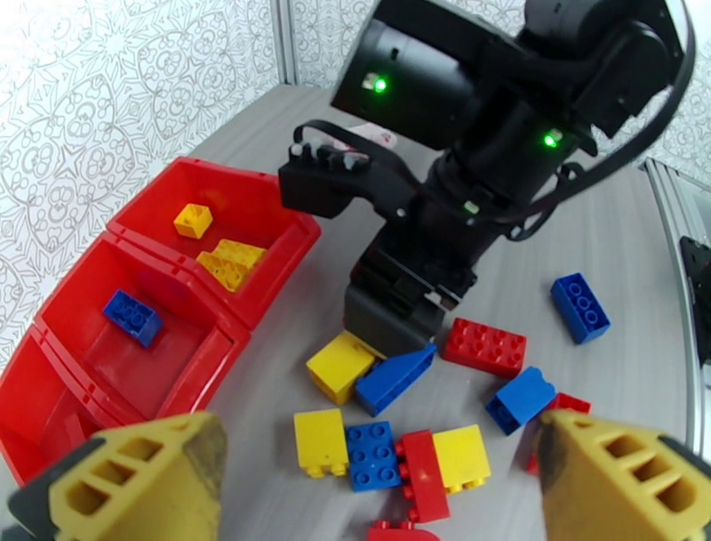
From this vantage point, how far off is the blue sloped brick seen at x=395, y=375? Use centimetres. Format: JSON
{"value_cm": 24.9}

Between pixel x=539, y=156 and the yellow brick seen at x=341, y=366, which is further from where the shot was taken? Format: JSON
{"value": "yellow brick seen at x=341, y=366"}

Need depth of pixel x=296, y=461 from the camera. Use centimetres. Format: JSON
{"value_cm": 23.4}

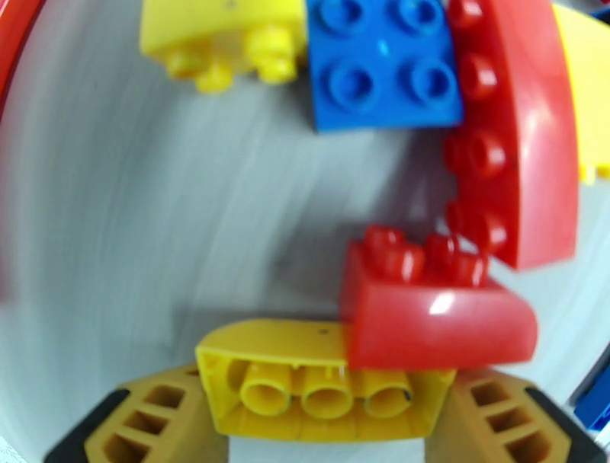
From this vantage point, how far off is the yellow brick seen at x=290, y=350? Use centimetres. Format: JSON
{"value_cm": 6.7}

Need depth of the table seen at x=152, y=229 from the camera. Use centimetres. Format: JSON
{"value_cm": 8.3}

